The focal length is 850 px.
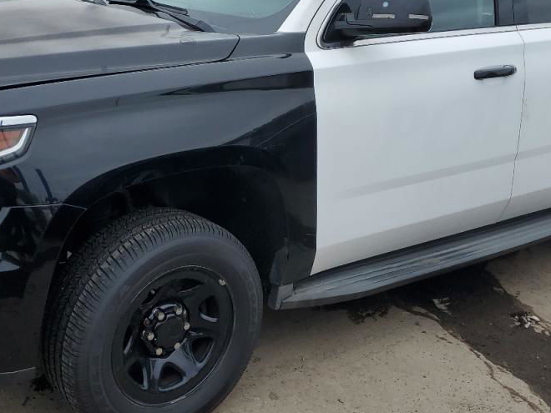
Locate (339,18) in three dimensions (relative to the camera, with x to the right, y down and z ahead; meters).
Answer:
(0.24, -0.71, 3.19)

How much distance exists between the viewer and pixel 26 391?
3335mm

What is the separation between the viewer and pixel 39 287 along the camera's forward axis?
258 centimetres

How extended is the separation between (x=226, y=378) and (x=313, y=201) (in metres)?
0.72

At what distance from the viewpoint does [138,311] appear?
2863 millimetres

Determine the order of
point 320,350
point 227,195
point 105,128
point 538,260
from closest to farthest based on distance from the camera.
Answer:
point 105,128, point 227,195, point 320,350, point 538,260

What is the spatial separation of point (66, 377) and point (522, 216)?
2.49 meters

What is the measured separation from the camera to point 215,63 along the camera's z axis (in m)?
2.90

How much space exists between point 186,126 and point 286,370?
1290 millimetres

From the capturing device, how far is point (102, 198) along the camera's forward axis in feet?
8.79

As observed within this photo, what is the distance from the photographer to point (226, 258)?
2961 mm

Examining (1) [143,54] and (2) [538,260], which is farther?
(2) [538,260]

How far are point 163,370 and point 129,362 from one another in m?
0.15

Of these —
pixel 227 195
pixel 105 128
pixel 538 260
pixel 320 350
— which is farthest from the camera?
pixel 538 260

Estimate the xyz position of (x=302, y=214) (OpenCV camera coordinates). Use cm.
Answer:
(10, 3, 317)

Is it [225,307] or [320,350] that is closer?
[225,307]

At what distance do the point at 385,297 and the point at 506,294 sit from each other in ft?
2.16

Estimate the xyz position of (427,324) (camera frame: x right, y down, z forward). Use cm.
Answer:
(71, 55, 409)

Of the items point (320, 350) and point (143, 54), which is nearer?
point (143, 54)

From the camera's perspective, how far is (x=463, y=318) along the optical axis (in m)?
4.19

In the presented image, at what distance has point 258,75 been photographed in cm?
296

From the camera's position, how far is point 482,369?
372 cm

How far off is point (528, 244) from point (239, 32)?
1827 millimetres
